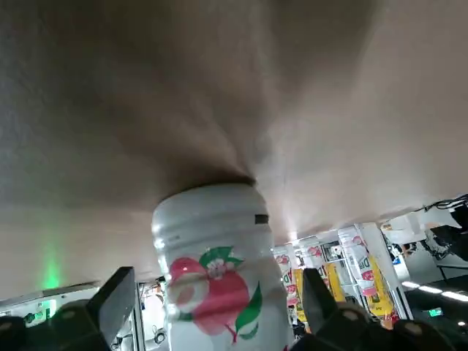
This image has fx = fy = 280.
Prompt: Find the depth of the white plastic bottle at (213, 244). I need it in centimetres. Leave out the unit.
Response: 12.8

